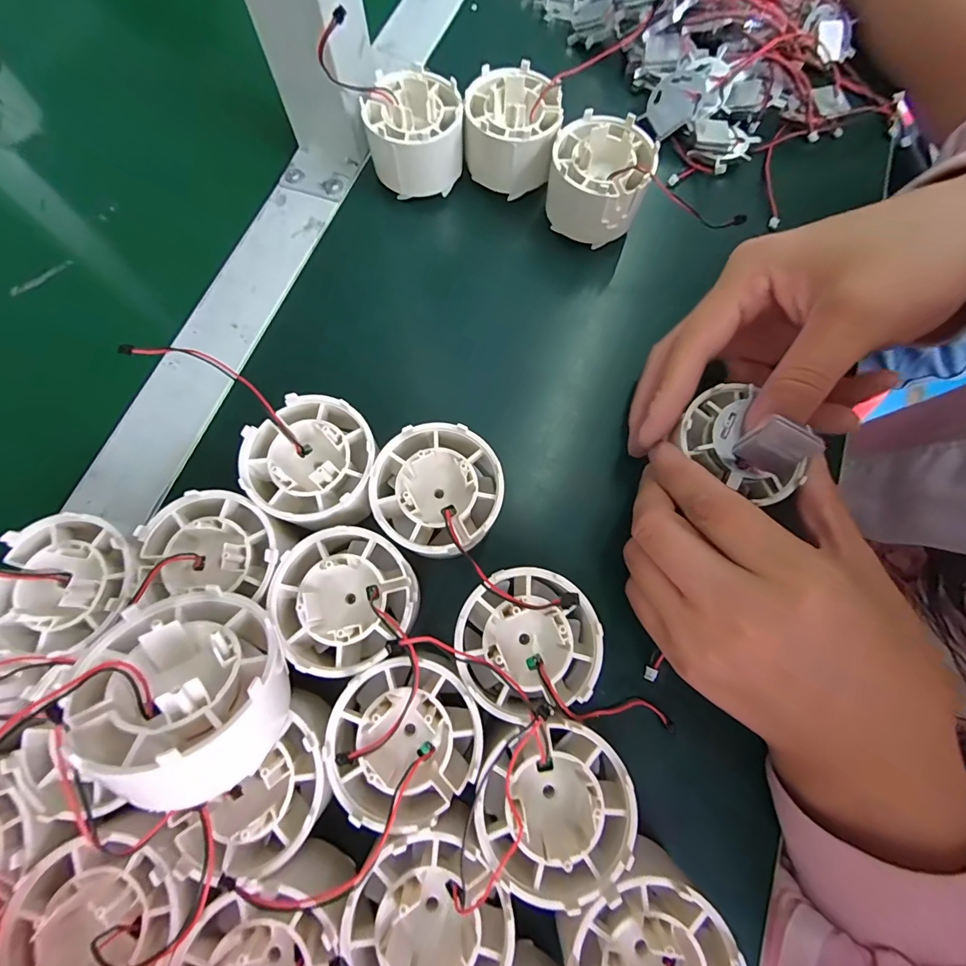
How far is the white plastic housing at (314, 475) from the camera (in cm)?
18.5
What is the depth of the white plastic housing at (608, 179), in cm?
23.0
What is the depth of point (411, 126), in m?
0.223
